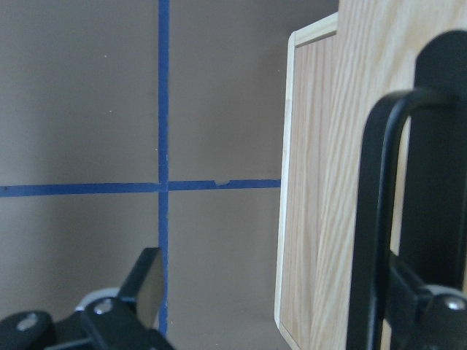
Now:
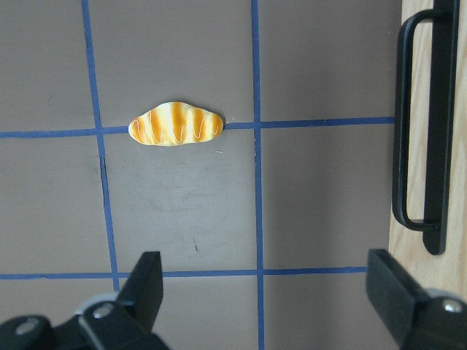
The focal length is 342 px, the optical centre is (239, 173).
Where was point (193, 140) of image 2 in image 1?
out of view
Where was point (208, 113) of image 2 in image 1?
out of view
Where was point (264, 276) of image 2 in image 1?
out of view
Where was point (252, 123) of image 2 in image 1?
out of view
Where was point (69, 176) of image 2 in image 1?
out of view
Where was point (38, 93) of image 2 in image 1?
out of view
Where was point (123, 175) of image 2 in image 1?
out of view
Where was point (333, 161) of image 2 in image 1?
[26, 251]
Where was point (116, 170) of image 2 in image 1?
out of view
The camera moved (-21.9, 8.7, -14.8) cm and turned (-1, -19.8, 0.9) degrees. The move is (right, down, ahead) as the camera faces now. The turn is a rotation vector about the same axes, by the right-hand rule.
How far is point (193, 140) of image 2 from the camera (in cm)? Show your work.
In image 1: out of view, so can't triangulate
Depth ~ 48.7 cm
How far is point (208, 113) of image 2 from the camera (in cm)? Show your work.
In image 1: out of view, so can't triangulate
Depth ~ 48.6 cm
